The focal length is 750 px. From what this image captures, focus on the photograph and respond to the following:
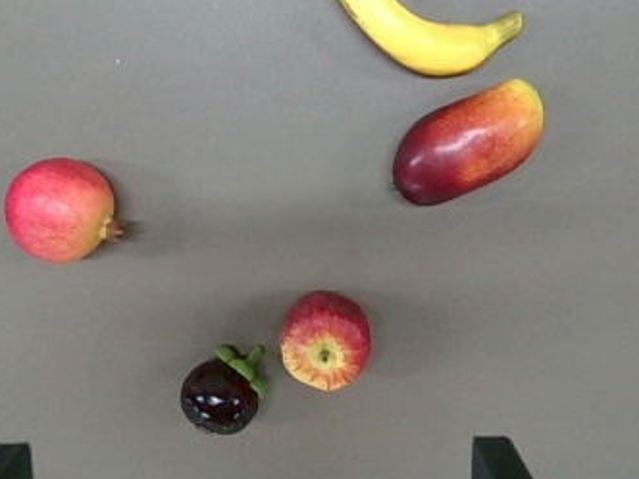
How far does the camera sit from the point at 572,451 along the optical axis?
63.7cm

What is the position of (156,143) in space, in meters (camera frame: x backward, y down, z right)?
(-0.575, -0.076, -0.127)

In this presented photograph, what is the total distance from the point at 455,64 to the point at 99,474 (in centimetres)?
44.9

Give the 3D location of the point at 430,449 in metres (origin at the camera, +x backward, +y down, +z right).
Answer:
(-0.639, 0.173, 0.092)

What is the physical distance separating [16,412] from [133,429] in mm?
100

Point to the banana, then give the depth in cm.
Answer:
(370,2), 51.1 cm

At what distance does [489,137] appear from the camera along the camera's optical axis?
51.7 cm

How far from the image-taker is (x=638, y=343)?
0.613 m

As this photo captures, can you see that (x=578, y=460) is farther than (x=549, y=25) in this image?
Yes

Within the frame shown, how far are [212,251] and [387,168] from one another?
6.04 inches

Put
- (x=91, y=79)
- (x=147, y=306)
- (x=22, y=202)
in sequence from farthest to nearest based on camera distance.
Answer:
1. (x=147, y=306)
2. (x=91, y=79)
3. (x=22, y=202)

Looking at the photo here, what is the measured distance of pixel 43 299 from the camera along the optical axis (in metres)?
0.610

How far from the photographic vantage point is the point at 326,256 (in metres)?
0.597

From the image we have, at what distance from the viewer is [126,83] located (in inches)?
22.20

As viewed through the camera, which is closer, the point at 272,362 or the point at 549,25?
the point at 549,25

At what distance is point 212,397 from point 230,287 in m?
0.086

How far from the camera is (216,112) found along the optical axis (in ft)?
1.867

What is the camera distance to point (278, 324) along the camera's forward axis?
0.612m
